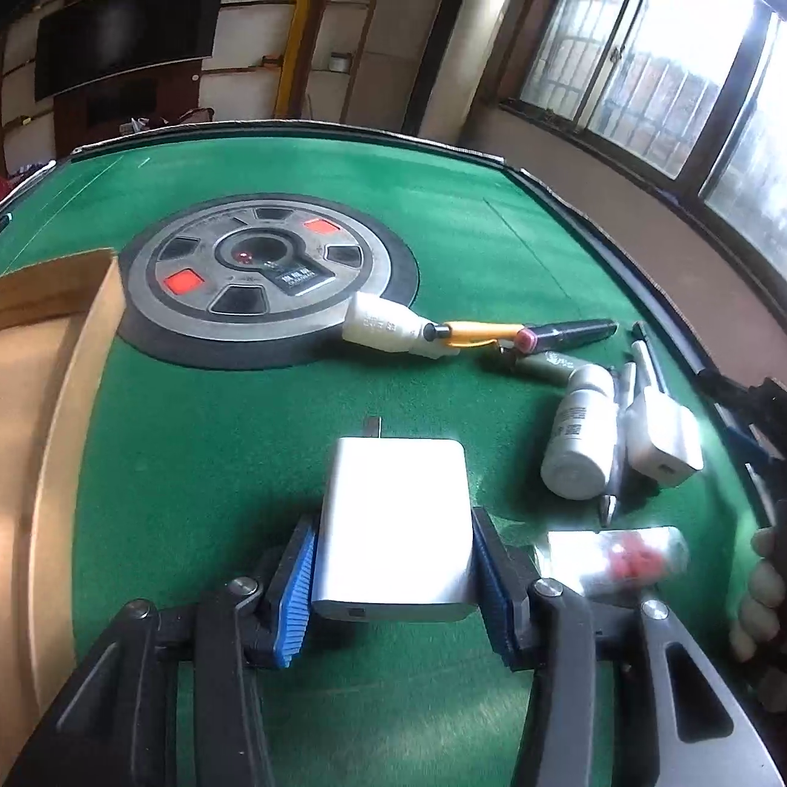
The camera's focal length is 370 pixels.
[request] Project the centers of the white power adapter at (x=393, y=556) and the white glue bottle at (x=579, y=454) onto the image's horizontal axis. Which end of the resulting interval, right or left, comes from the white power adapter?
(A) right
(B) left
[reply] (B) left
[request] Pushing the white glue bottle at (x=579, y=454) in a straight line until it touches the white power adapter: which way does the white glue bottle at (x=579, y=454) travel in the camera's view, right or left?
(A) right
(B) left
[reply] (B) left
